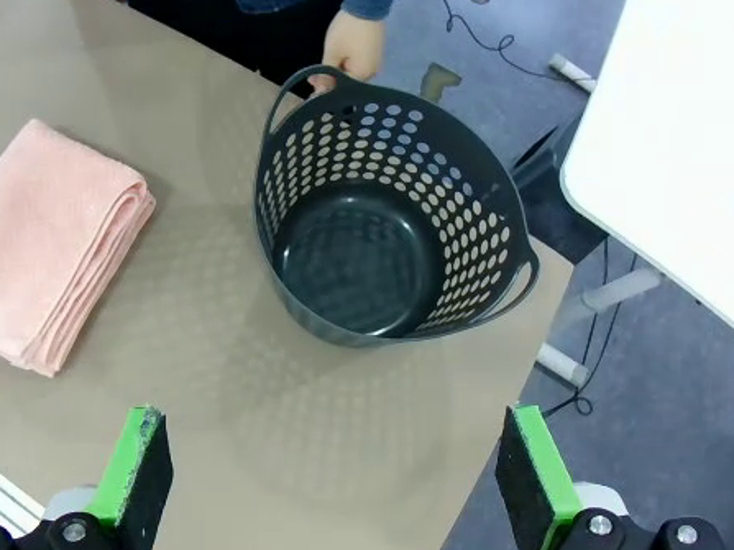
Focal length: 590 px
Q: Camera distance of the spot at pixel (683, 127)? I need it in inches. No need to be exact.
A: About 35 inches.
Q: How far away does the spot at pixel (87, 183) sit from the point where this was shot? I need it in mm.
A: About 611 millimeters.
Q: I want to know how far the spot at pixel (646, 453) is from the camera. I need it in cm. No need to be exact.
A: About 168 centimeters.
